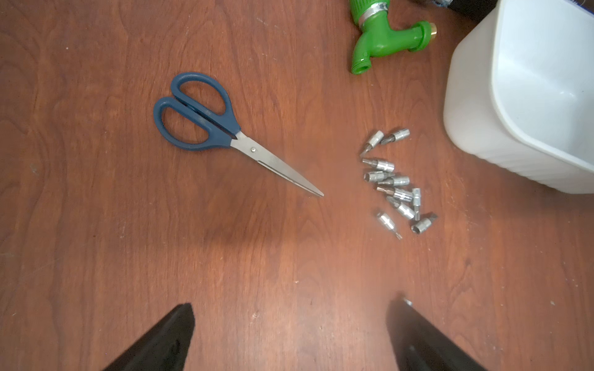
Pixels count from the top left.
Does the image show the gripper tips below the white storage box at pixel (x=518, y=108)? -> Yes.
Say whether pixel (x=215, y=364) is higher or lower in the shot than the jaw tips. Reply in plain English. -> Pixel (x=215, y=364) is lower in the shot.
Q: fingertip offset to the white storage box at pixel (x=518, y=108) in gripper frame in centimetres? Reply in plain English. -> The fingertips will meet the white storage box after a gripper-frame move of 29.3 cm to the right, 5.5 cm up and 22.2 cm forward.
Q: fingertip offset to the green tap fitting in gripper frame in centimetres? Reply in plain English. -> The fingertips will meet the green tap fitting after a gripper-frame move of 9.1 cm to the right, 11.9 cm up and 19.6 cm forward.
